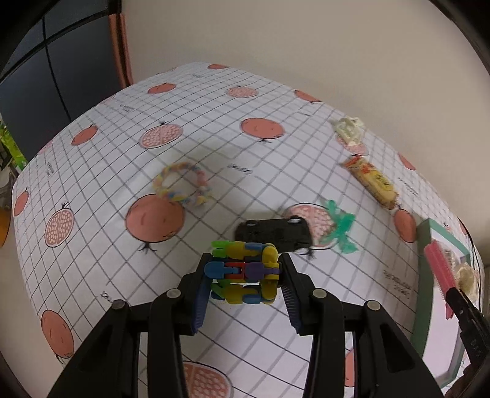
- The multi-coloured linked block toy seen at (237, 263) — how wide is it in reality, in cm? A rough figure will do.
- Side to side, the width of the multi-coloured linked block toy seen at (237, 263) is about 4cm.
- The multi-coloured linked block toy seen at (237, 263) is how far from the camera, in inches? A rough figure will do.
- From the lens, the multi-coloured linked block toy seen at (237, 263) is about 4in away.
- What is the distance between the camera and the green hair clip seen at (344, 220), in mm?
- From the viewpoint of this photo, the green hair clip seen at (344, 220) is 202mm away.
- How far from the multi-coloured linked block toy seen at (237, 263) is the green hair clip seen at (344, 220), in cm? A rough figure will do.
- The green hair clip seen at (344, 220) and the multi-coloured linked block toy seen at (237, 263) are 16cm apart.
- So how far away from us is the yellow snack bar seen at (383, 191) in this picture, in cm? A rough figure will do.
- In camera coordinates, the yellow snack bar seen at (383, 191) has a depth of 22cm.
